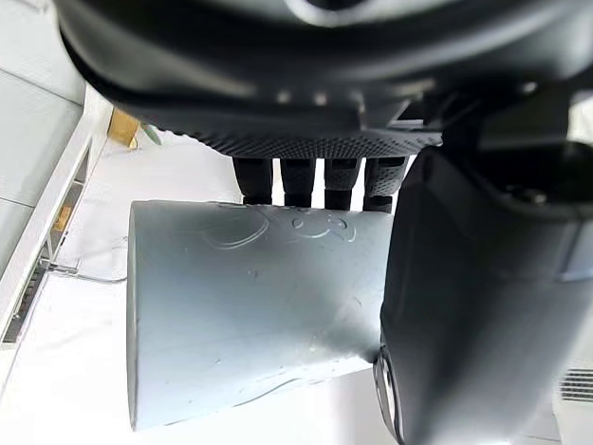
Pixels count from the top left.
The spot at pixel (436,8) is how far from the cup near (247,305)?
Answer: 2.9 inches.
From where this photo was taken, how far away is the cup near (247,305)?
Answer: 3.1 inches.
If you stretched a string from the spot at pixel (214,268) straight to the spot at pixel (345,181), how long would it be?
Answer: 2.8 inches.
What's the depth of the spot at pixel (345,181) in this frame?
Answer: 4.9 inches.
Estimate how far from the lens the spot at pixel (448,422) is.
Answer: 2.3 inches.
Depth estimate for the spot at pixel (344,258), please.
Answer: 3.7 inches.
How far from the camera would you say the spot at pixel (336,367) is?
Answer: 3.6 inches.
